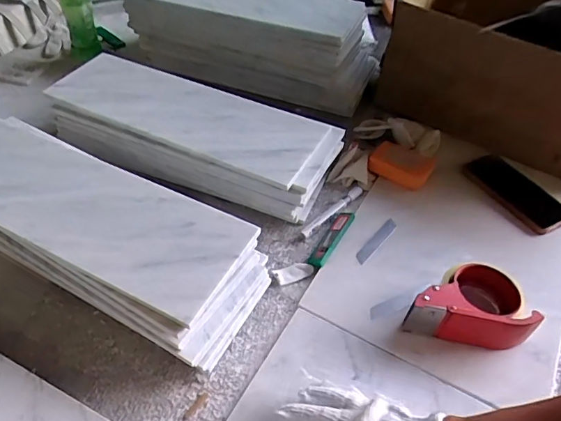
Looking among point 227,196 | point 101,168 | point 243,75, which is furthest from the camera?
point 243,75

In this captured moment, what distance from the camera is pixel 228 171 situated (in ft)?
2.273

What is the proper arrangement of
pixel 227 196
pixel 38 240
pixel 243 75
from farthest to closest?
pixel 243 75
pixel 227 196
pixel 38 240

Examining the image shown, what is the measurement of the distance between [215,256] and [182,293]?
6.2cm

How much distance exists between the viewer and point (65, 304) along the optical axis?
0.609m

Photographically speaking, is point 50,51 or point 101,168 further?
point 50,51

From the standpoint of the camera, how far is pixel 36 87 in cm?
98.5

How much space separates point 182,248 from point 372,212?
317 millimetres

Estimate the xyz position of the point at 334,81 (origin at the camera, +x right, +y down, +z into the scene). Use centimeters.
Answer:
(9.9, -23.8, 88.3)

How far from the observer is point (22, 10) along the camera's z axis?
220.1 cm

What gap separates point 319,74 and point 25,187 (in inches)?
20.87

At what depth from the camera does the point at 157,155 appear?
0.757 metres

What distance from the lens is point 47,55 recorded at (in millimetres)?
1070

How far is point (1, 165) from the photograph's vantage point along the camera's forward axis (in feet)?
2.097

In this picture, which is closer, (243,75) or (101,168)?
(101,168)

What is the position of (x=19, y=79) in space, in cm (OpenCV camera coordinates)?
(-57.0, -28.6, 99.4)

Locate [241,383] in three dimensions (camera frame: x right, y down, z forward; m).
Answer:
(-0.047, 0.206, 0.563)

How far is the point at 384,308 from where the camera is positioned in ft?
2.058

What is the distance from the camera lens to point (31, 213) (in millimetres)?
569

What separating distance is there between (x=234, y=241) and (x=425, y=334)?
0.263 meters

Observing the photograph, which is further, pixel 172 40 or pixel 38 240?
pixel 172 40

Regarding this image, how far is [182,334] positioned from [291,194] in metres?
0.265
